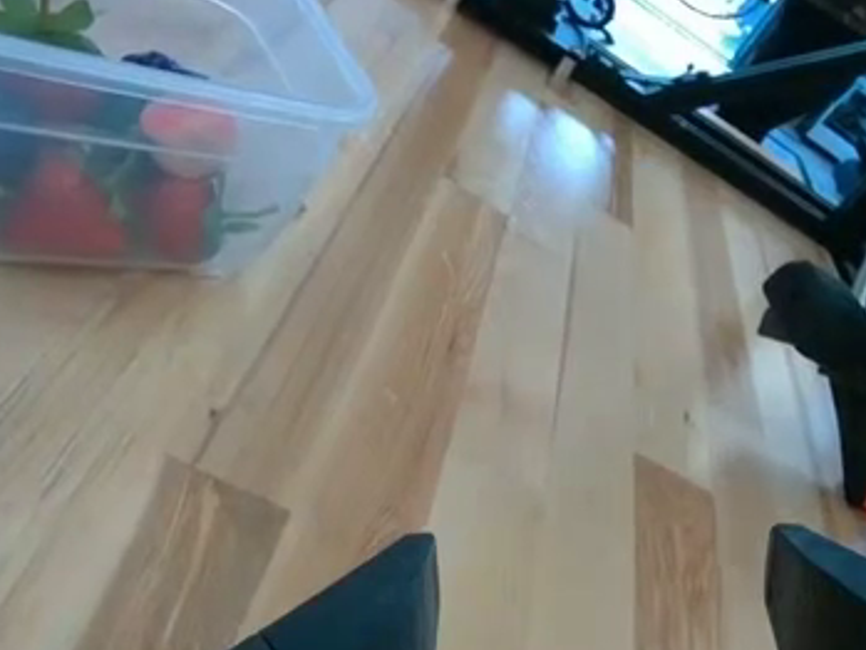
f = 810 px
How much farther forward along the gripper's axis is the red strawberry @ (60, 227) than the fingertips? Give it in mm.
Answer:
It's 152 mm.
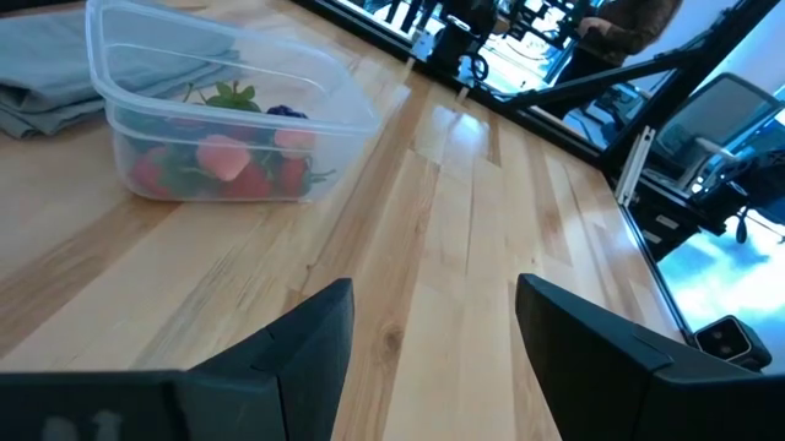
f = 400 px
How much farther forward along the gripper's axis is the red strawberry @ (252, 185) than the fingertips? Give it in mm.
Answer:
It's 171 mm.
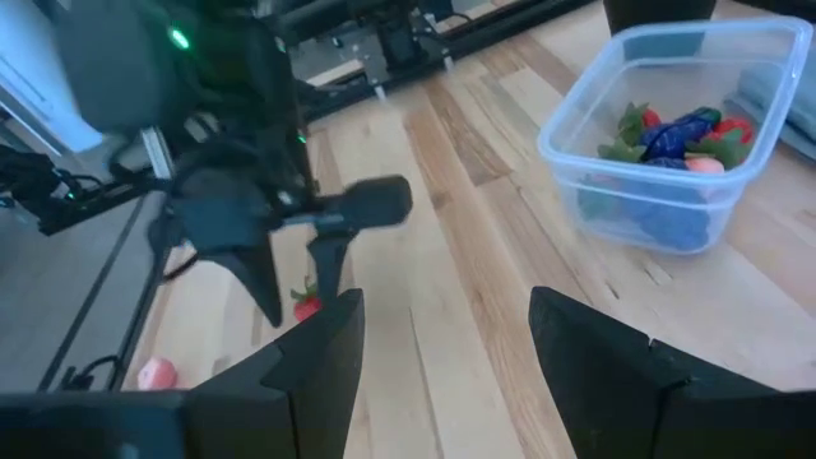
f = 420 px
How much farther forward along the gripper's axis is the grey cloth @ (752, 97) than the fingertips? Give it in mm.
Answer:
It's 232 mm.
